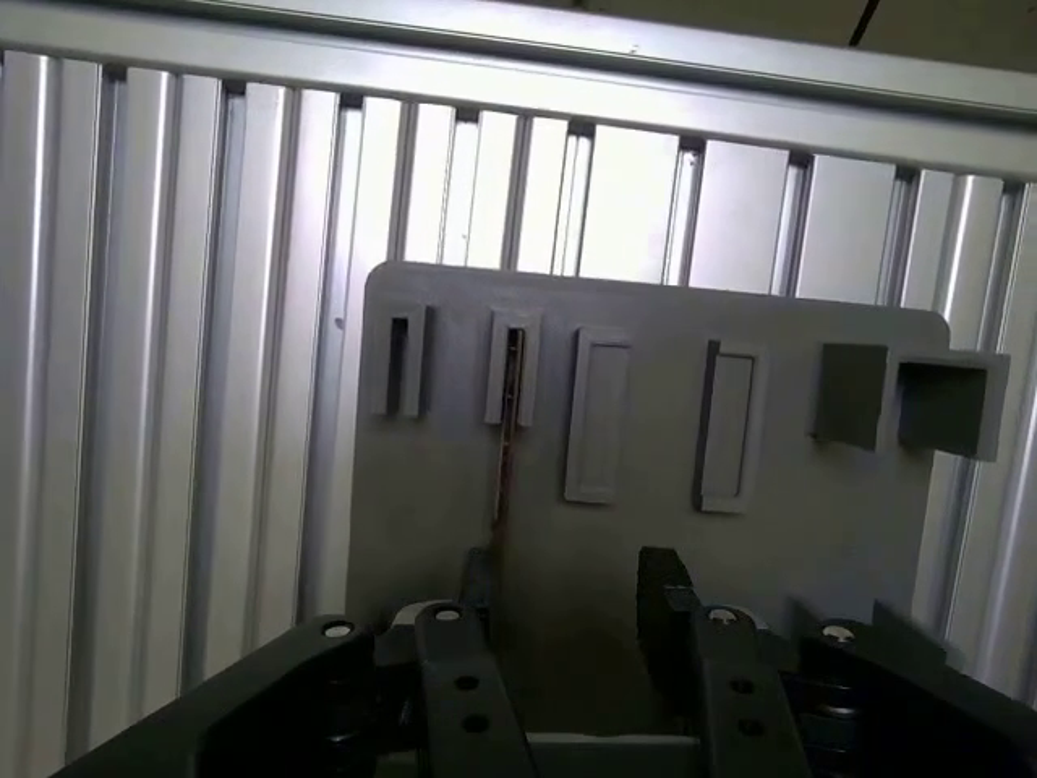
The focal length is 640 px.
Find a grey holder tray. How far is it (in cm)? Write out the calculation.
Location: (751, 433)
Edges: (355, 485), (920, 537)
Apparent size = √((920 - 355)² + (537 - 485)²) = 567 px
Physical size ≈ 20.3 cm
Distance from the camera = focal length · physical size / apparent size = 640 · 20.3 / 567 = 22.9 cm
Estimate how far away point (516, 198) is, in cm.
22.2
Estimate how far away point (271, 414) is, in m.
0.225
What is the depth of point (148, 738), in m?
0.075
